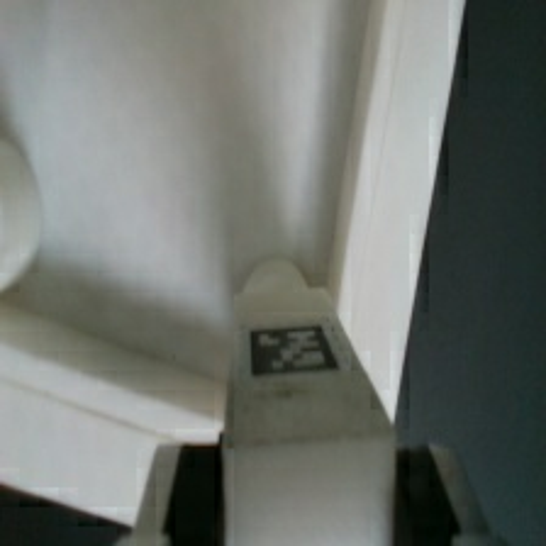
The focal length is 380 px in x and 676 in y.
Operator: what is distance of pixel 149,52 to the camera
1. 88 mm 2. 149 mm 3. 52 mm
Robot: 2.
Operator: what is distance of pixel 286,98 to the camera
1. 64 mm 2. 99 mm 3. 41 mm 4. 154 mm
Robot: 4.
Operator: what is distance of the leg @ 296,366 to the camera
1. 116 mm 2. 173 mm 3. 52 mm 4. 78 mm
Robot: 4.
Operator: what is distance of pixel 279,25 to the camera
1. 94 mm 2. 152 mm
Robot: 2.
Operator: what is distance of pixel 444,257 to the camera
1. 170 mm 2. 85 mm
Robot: 1.
